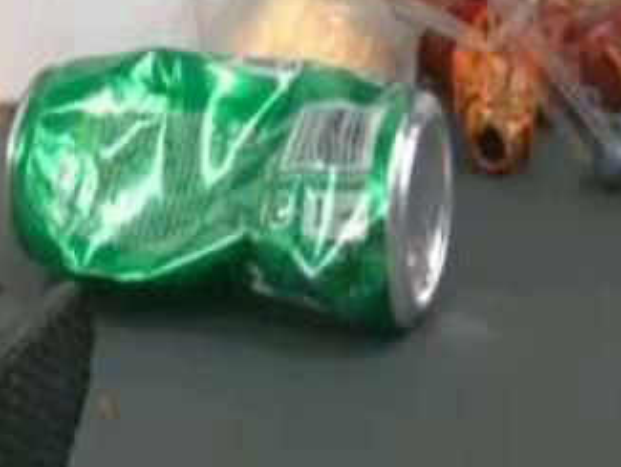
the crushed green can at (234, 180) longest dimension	0.146 m.
